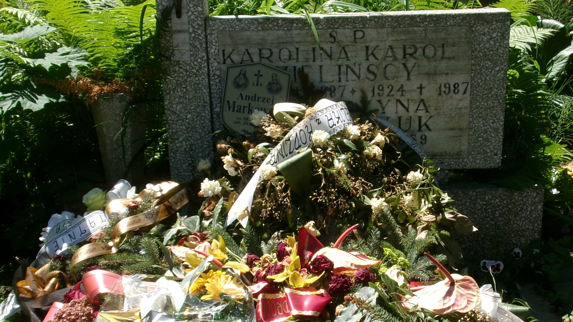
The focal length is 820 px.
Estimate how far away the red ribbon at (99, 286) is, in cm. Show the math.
Edge pixels: (81, 283), (122, 283)
True size ≈ 11.5 cm
Apparent size = 122 − 81 = 41 px
Distance from the camera = focal length × true size ÷ apparent size = 820 × 11.5 ÷ 41 = 230.0 cm
